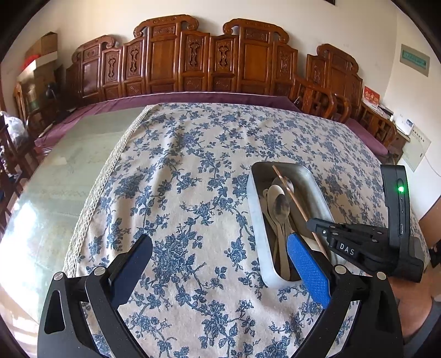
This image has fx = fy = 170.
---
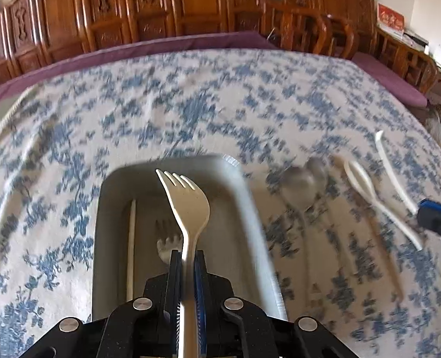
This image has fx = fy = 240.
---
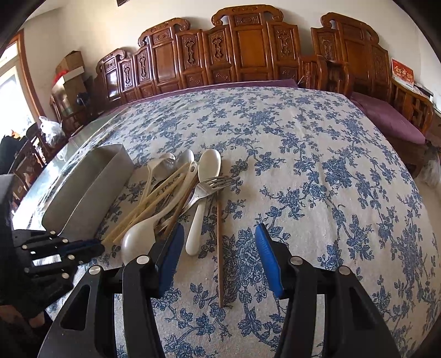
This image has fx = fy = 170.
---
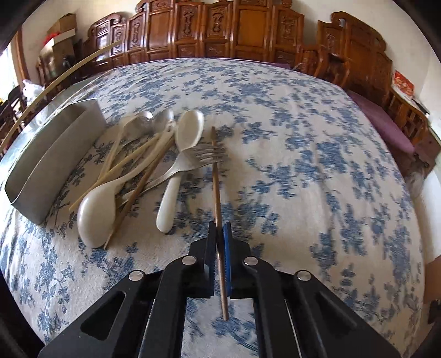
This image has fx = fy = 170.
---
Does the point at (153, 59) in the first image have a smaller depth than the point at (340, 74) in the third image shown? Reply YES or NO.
NO

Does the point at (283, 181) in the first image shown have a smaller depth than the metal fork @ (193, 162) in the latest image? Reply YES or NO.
NO

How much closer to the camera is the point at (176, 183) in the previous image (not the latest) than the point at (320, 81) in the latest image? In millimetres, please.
174 mm

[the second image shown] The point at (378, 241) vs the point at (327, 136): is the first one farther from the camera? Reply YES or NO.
NO

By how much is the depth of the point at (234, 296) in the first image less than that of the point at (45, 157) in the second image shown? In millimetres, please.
91 mm

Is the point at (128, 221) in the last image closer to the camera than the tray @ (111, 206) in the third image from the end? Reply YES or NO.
YES

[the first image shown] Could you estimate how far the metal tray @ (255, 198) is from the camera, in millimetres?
246 mm

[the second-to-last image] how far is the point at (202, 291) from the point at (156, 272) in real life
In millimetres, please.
91 mm

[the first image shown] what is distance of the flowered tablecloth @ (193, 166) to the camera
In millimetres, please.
360 mm

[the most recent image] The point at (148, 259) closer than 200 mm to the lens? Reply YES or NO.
YES

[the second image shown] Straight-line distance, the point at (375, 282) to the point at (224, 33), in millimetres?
1228 mm

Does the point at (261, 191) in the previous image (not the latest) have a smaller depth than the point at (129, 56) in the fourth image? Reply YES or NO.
YES

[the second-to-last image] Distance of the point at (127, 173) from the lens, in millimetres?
274 mm

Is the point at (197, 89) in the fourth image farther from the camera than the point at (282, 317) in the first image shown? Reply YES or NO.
YES

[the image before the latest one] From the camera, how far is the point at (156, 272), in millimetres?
71 mm

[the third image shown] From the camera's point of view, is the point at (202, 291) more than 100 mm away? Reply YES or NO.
YES

